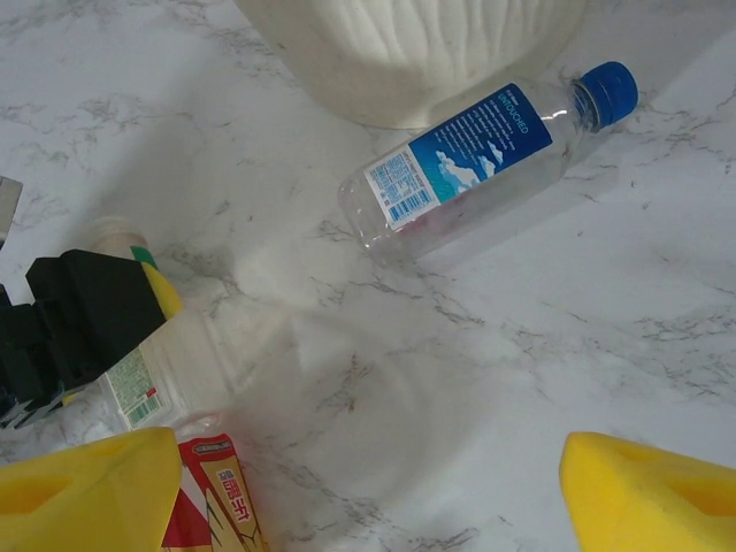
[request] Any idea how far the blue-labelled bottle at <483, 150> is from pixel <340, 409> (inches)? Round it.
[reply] Roughly 7 inches.
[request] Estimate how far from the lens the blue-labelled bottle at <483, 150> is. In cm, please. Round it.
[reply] Roughly 23 centimetres.
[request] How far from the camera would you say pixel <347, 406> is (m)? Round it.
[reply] Roughly 0.27 metres.
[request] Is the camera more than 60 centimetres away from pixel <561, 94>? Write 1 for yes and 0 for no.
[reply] 0
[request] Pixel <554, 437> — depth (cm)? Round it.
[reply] Roughly 23 centimetres.
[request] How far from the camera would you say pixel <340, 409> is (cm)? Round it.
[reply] Roughly 27 centimetres.
